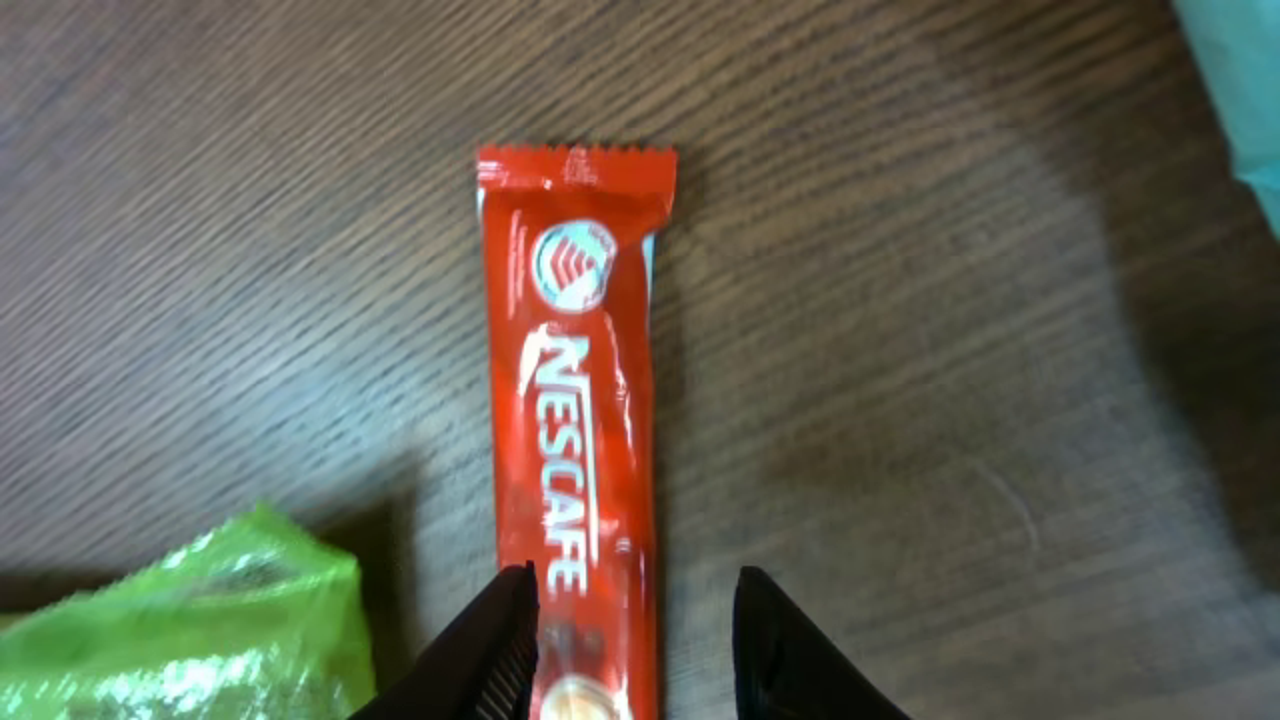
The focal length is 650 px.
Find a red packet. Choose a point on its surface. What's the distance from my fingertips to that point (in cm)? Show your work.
Where the fingertips would meet: at (632, 596), depth ≈ 9.5 cm
Red packet: at (575, 201), depth ≈ 10.9 cm
Ahead = object depth - fingertip depth = 10.9 - 9.5 = 1.4 cm
Right of the fingertips ≈ -1.0 cm
Down from the fingertips ≈ -6.1 cm
Total distance = sqrt(ahead^2 + right^2 + down^2) = sqrt(1.4^2 + (-1.0)^2 + (-6.1)^2) = 6.3 cm
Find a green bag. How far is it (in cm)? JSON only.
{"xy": [225, 637], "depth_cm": 12.7}
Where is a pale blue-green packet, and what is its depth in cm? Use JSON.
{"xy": [1229, 39], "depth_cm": 7.5}
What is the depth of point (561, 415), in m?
0.11
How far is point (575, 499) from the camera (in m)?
0.11
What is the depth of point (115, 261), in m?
0.14
